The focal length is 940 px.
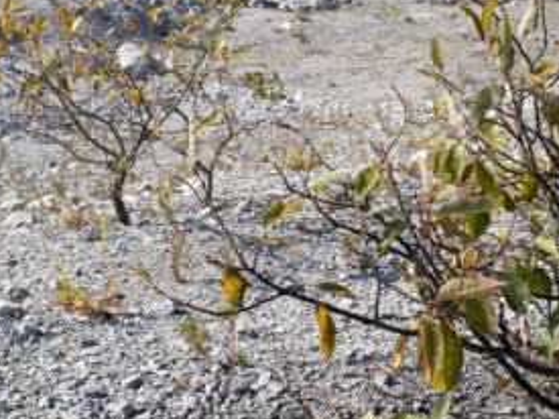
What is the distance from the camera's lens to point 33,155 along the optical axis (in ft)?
37.5

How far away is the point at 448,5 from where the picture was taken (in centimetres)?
2246

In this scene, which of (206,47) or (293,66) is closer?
(206,47)

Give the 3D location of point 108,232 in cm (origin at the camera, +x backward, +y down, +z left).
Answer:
(-671, 16, 118)

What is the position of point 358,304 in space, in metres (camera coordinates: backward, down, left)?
(-4.85, 0.48, -0.41)

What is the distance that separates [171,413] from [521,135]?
2014 millimetres

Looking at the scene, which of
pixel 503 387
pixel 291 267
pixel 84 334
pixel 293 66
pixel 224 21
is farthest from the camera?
pixel 293 66

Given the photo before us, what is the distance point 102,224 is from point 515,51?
477 cm

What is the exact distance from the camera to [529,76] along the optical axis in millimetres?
2365

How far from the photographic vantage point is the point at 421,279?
274 cm

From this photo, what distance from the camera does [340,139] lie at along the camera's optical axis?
11283mm

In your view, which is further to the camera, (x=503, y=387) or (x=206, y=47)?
(x=206, y=47)

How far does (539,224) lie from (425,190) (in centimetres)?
61

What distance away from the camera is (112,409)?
4.04 m

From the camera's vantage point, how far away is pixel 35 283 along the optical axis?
5.79m

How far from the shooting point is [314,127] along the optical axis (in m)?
12.1

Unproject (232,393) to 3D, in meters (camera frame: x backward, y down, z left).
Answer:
(-4.06, 0.77, 0.19)

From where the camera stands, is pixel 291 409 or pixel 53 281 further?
pixel 53 281

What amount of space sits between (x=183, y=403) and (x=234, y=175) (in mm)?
4394

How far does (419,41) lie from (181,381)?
15.7 m

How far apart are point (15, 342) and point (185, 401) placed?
4.13 feet

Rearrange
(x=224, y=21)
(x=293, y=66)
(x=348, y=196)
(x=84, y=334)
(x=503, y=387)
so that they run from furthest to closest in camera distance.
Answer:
(x=293, y=66) → (x=224, y=21) → (x=84, y=334) → (x=503, y=387) → (x=348, y=196)

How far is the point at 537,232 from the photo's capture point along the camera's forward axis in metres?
3.10
